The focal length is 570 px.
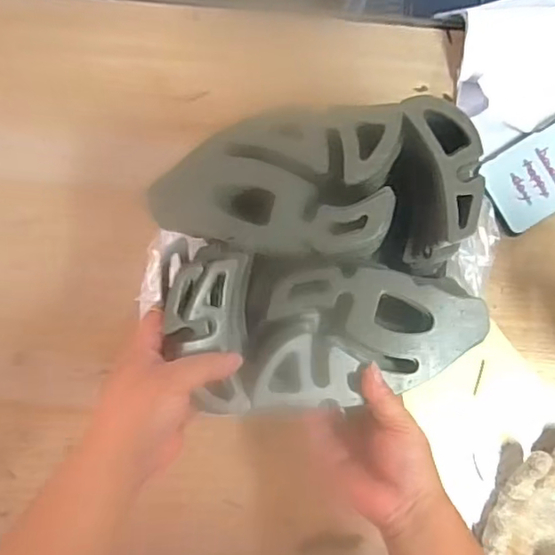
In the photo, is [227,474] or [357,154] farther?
[227,474]

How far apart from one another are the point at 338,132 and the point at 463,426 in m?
0.310

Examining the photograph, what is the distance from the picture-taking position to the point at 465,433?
1.785 feet

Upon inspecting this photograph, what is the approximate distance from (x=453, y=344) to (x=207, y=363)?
7.73 inches

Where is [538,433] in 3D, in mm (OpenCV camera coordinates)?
(263, 159, 542)

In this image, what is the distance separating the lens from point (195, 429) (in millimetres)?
579

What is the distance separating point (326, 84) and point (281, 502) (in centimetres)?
44.1

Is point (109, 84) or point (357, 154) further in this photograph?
point (109, 84)

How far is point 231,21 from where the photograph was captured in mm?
635

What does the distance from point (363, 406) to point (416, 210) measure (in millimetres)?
176

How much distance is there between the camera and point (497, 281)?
0.567 m

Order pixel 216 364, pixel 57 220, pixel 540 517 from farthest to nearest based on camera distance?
pixel 57 220 → pixel 540 517 → pixel 216 364

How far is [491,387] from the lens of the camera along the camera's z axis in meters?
0.549

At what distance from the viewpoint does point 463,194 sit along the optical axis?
430mm

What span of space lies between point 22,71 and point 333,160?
0.371 meters

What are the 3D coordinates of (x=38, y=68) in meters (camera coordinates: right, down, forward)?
(-0.240, -0.206, 0.621)

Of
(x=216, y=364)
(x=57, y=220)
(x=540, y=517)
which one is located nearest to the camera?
(x=216, y=364)

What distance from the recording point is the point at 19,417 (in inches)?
22.73

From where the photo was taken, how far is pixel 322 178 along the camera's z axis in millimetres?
440

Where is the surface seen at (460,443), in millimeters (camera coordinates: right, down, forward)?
(184, 168, 544)

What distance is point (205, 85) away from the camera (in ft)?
2.018

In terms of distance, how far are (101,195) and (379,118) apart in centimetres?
30.0
